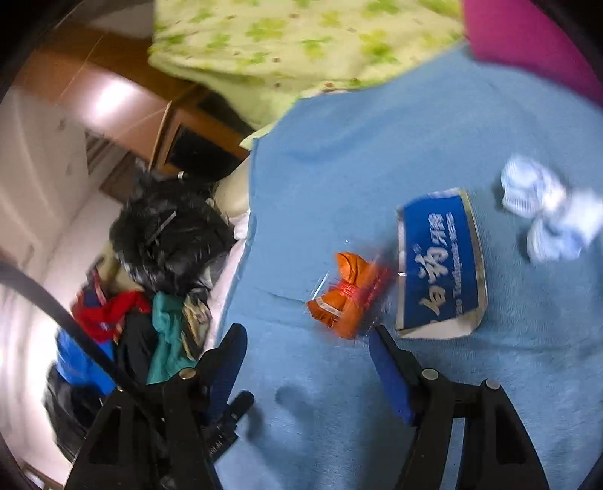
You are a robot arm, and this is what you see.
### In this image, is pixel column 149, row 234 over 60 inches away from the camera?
no

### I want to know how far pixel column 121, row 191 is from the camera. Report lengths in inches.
about 119.4 inches

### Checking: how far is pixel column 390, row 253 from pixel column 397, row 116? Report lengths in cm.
about 21.5 centimetres

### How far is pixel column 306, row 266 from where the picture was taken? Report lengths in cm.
about 28.0 centimetres

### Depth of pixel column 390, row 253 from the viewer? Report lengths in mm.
about 188 millimetres

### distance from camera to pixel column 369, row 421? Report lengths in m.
about 0.134 metres

